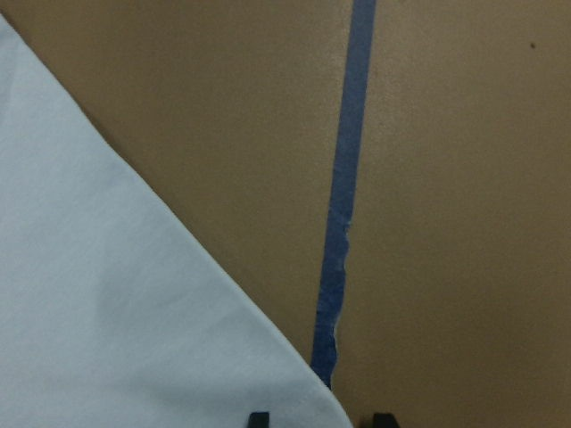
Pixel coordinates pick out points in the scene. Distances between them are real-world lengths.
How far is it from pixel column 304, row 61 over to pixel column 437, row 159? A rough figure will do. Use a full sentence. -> The estimated distance from pixel column 437, row 159 to pixel column 304, row 61 is 7cm.
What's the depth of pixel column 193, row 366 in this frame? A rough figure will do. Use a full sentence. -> Looking through the camera, pixel column 193, row 366 is about 16cm away.
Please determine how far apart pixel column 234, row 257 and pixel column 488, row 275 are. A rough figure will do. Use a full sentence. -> The actual distance between pixel column 234, row 257 and pixel column 488, row 275 is close to 10cm.
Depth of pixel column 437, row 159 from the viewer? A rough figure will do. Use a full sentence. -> By my estimate, pixel column 437, row 159 is 17cm from the camera.
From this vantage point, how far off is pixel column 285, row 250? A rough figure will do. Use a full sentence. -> By my estimate, pixel column 285, row 250 is 17cm from the camera.
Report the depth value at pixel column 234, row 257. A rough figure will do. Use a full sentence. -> The estimated depth of pixel column 234, row 257 from the camera is 17cm.
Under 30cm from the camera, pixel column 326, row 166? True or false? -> True
